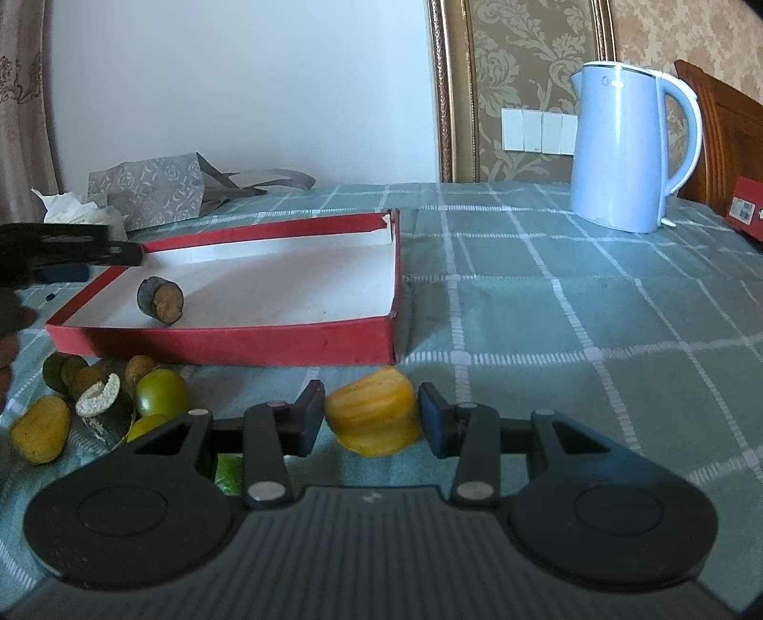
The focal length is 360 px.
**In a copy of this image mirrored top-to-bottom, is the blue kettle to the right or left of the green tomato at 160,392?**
right

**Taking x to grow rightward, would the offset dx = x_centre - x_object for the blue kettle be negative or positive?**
negative

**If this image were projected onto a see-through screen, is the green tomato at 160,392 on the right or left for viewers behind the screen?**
right

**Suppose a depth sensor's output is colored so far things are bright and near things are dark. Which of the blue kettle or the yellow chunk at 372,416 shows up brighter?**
the blue kettle

